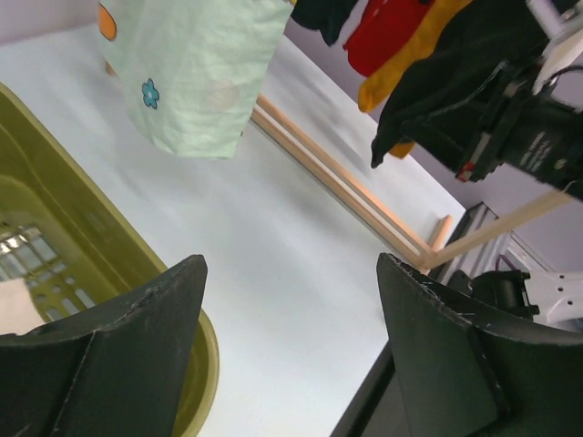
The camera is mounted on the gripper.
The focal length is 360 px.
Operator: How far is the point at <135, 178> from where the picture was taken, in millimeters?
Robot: 492 mm
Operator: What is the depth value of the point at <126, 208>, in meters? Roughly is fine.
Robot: 0.47 m
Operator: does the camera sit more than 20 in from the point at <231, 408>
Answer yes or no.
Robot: no
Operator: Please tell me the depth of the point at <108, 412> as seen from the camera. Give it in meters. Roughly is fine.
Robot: 0.07 m
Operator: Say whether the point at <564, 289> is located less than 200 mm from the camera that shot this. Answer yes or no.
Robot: no
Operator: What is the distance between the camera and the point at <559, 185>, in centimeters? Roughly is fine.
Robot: 27 cm
